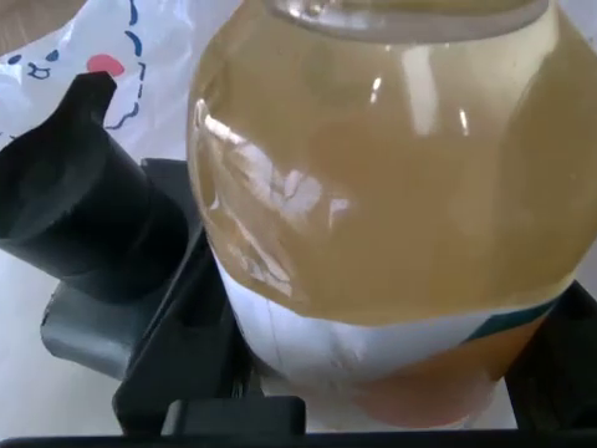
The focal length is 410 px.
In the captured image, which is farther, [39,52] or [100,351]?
[39,52]

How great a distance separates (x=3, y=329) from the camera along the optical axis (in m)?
0.175

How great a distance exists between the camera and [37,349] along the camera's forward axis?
0.605 feet

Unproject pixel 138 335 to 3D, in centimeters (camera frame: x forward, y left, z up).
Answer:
(10.8, 4.1, -2.9)

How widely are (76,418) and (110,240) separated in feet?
0.430

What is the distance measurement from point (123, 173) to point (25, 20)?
1.474 ft

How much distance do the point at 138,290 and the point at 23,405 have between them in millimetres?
117

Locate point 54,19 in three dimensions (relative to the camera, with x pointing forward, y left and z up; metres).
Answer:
(0.416, 0.239, 0.202)

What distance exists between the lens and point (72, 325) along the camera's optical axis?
113 millimetres

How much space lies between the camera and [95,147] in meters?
0.094

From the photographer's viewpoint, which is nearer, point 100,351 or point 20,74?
point 100,351

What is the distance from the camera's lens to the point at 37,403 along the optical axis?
18.2 centimetres

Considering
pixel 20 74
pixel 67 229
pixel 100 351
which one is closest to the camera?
pixel 67 229

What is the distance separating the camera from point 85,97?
10.5 cm

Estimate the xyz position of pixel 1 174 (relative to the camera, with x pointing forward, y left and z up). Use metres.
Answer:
(0.095, 0.066, 0.011)

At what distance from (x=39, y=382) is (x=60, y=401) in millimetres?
12

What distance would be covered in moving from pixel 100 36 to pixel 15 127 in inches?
1.76

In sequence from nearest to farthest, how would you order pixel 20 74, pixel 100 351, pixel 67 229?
pixel 67 229 → pixel 100 351 → pixel 20 74

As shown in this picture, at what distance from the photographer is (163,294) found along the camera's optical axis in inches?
4.43

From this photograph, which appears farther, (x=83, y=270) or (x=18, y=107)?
(x=18, y=107)

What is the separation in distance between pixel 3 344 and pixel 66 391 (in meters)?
0.033

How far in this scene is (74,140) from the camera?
97mm

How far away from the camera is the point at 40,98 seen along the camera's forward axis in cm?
14.5
